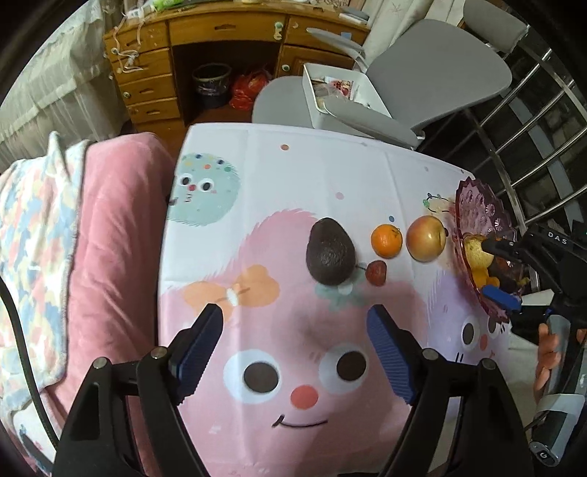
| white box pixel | (367, 92) |
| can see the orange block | false |
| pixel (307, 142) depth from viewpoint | 34.1 centimetres |
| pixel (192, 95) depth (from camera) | 102.7 centimetres |
